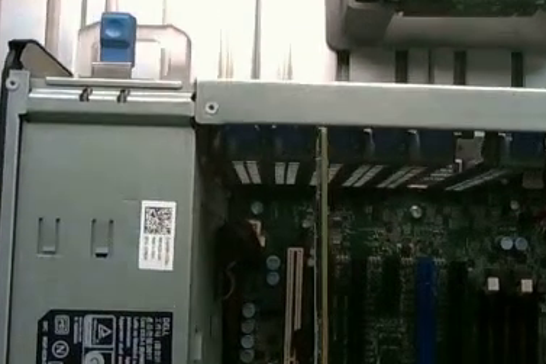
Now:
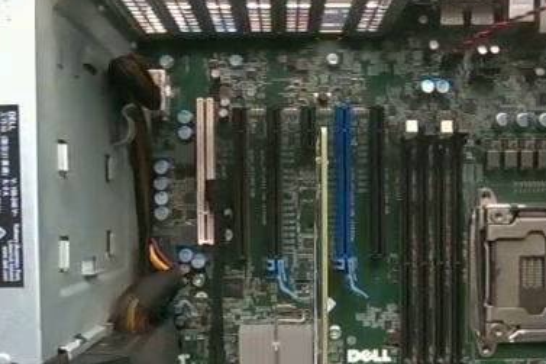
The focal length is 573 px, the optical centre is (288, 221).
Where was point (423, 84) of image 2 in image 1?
[502, 241]
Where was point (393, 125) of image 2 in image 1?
[472, 277]
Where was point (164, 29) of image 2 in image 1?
[260, 181]
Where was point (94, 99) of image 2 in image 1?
[210, 268]
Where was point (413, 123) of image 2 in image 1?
[494, 282]
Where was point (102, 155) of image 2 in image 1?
[209, 318]
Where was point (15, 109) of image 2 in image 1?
[169, 316]
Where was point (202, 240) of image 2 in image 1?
out of view
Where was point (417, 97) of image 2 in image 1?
[495, 251]
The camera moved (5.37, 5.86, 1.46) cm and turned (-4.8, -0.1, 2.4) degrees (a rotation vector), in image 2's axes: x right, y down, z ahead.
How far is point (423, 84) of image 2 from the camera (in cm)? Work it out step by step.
In image 1: (502, 241)
Lens distortion: small
With the camera's turn undone = (502, 241) rotated by (4.8, 0.1, -2.4) degrees = (503, 184)
Parallax in y = 184 - 84 = 100 px
Pixels from centre = 184 - 221 = -37 px
Depth = (focal length * move down - pixels from centre * move ahead) / parallax = (573 * 5.86 - (-37) * 1.46) / 100 = (3357.78 - (-54.02)) / 100 = 3411.8 / 100 = 34.1 cm
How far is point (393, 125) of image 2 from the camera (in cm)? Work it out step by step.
In image 1: (472, 277)
Lens distortion: small
With the camera's turn undone = (472, 277) rotated by (4.8, 0.1, -2.4) degrees = (474, 221)
Parallax in y = 221 - 125 = 96 px
Pixels from centre = 221 - 221 = 0 px
Depth = (focal length * move down - pixels from centre * move ahead) / parallax = (573 * 5.86 - 0 * 1.46) / 96 = (3357.78 - 0) / 96 = 3357.78 / 96 = 35.0 cm
